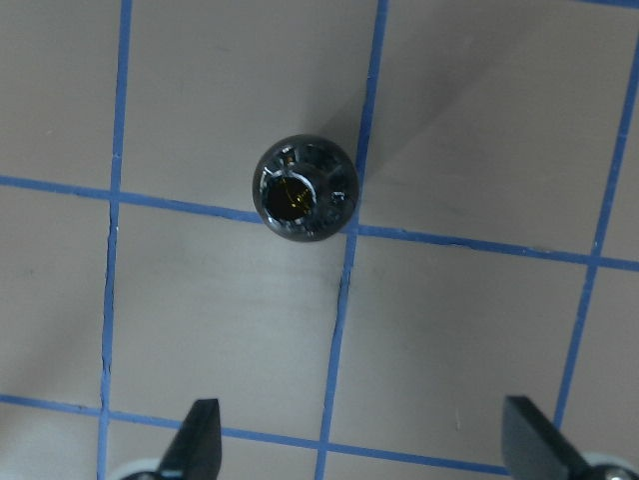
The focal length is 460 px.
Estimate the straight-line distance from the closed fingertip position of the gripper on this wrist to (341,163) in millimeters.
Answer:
234

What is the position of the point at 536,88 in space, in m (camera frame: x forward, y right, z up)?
(0.404, 0.186, 0.132)

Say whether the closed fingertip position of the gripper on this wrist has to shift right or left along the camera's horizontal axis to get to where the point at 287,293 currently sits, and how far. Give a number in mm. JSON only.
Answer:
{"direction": "left", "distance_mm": 47}

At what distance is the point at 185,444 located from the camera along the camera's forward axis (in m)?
0.12

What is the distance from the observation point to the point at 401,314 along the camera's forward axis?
44.1 cm

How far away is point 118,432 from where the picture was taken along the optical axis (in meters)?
0.47

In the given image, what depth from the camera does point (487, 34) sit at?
398mm

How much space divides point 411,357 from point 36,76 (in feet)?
1.43

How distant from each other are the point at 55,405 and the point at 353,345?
31.1 centimetres

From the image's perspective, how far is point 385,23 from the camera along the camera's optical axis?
1.311 feet

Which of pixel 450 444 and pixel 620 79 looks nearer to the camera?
pixel 620 79

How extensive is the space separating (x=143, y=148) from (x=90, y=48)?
0.10 meters

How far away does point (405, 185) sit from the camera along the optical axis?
1.382 ft

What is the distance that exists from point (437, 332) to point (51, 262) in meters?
0.38

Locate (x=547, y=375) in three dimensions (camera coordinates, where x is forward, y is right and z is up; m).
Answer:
(0.445, 0.216, -0.131)

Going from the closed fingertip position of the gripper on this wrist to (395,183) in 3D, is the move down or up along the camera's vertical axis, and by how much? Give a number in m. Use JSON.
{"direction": "up", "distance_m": 0.109}

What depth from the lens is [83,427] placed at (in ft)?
1.55

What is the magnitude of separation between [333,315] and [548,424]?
322mm

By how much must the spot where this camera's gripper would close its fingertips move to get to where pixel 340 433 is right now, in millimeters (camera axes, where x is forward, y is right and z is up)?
(302, 5, -136)

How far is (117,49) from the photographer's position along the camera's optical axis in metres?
0.41

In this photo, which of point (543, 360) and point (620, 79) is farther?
point (543, 360)

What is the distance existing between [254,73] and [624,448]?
0.51 meters

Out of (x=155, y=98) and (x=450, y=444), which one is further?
(x=450, y=444)

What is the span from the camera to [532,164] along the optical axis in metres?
0.41

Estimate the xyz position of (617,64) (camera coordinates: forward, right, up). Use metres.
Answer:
(0.398, 0.254, 0.151)
